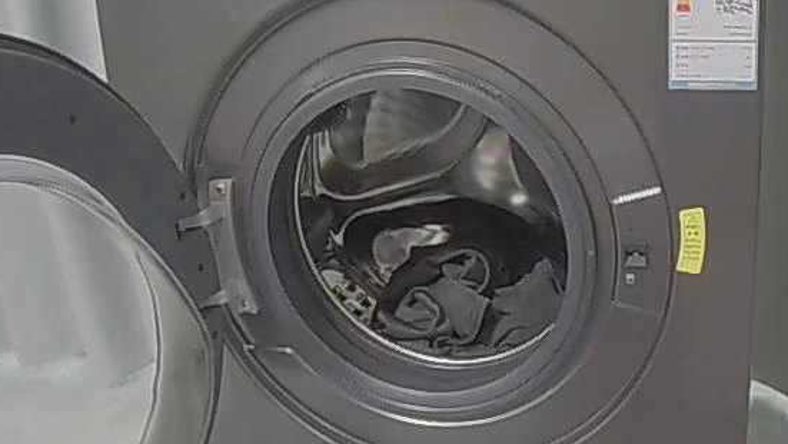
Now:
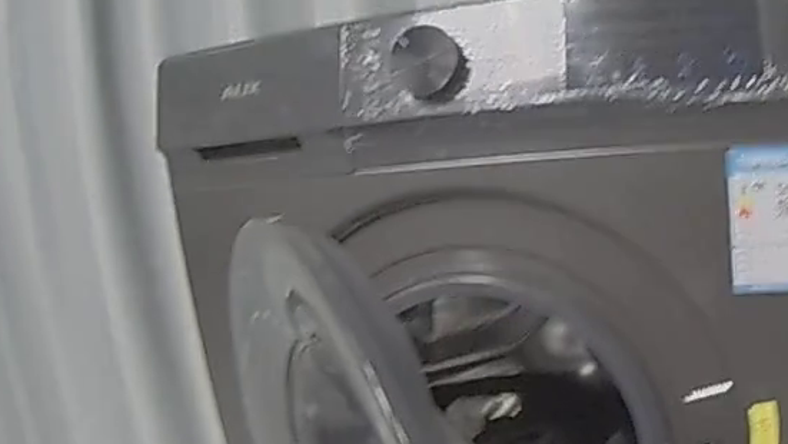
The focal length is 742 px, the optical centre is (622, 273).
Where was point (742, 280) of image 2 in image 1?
[678, 76]
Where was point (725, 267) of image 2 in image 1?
[661, 63]
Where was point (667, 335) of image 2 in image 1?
[598, 134]
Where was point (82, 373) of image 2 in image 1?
[4, 220]
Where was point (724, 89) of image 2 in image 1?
out of view
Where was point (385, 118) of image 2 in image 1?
out of view
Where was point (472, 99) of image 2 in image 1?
out of view
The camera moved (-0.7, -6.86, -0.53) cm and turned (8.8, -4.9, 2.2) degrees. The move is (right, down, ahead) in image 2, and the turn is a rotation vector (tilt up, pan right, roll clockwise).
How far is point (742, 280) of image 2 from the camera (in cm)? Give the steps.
Match in image 1: (678, 76)
Lens distortion: small
With the camera's turn undone = (678, 76) rotated by (-8.8, 4.9, -2.2) degrees = (735, 190)
Disparity in y = 190 - 280 = -90 px
Pixels from centre = 190 - 273 = -83 px
Depth = (focal length * move down - pixels from centre * move ahead) / disparity = (742 * (-6.86) - (-83) * (-0.53)) / (-90) = (-5090.12 - 43.99) / (-90) = -5134.11 / (-90) = 57.0 cm
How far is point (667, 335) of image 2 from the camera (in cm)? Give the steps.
Match in image 1: (598, 134)
Lens distortion: small
With the camera's turn undone = (598, 134) rotated by (-8.8, 4.9, -2.2) degrees = (658, 249)
Disparity in y = 249 - 335 = -86 px
Pixels from centre = 249 - 273 = -24 px
Depth = (focal length * move down - pixels from centre * move ahead) / disparity = (742 * (-6.86) - (-24) * (-0.53)) / (-86) = (-5090.12 - 12.72) / (-86) = -5102.84 / (-86) = 59.3 cm
